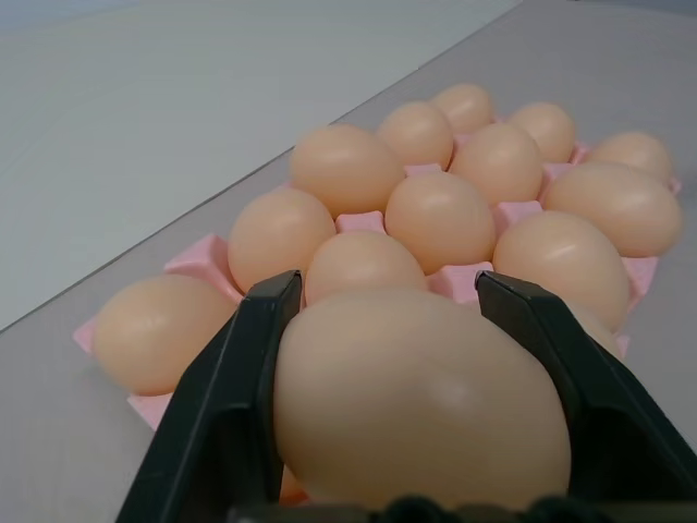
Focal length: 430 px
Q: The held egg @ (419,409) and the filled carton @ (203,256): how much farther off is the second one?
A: The filled carton @ (203,256) is farther by 3.4 inches.
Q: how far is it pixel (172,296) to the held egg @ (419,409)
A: Around 3.5 inches, point to point.
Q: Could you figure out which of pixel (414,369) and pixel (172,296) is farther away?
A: Pixel (172,296) lies farther out.
